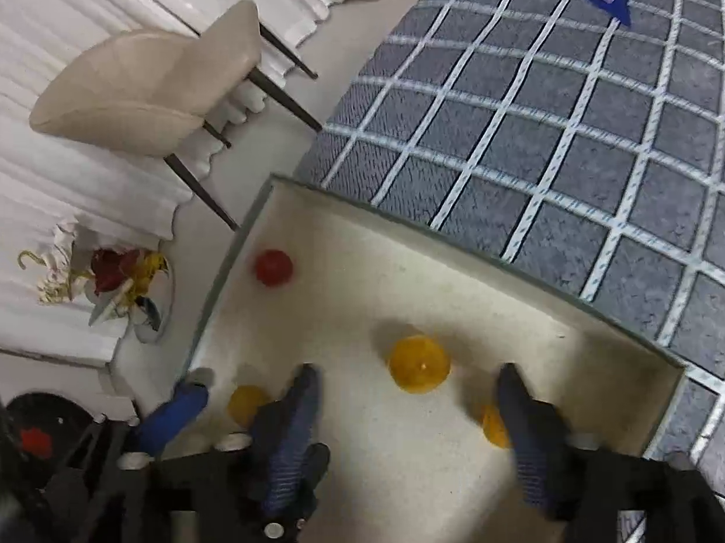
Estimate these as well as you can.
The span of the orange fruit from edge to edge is 2.5 cm.
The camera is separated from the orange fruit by 13.5 cm.
